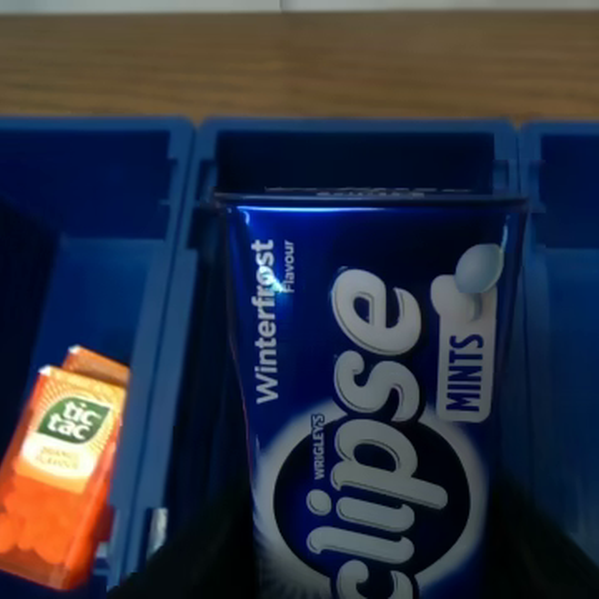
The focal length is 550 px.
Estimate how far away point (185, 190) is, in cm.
16.5
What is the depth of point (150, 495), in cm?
13.7
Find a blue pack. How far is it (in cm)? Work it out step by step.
Pixel: (373, 280)
Edges: (243, 397), (493, 397)
Size in the image = 493 - 243 = 250 px
Physical size ~ 3.3 cm
Distance = focal length * physical size / size in the image = 550 * 3.3 / 250 = 7.3 cm
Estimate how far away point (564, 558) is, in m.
0.067
